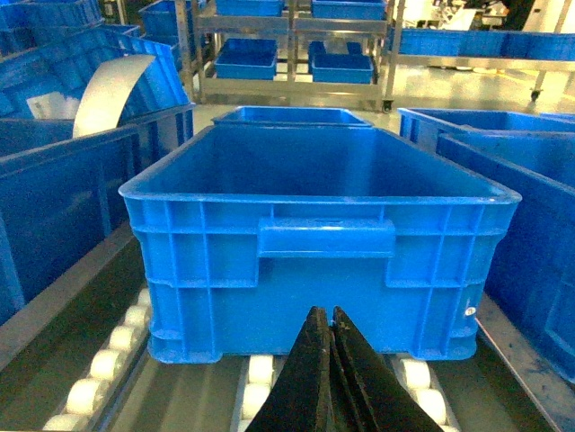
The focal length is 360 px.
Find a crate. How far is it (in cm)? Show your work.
Pixel: (262, 224)
Opposite edges: (141, 245), (498, 240)
Span in pixels = √((498 - 141)² + (245 - 240)²) = 357 px
Actual span ≈ 29.0 cm
Depth = focal length · actual span / span in pixels = 360 · 29.0 / 357 = 29.2 cm
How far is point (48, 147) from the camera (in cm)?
40.7
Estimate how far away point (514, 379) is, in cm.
30.6
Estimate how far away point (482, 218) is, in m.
0.28
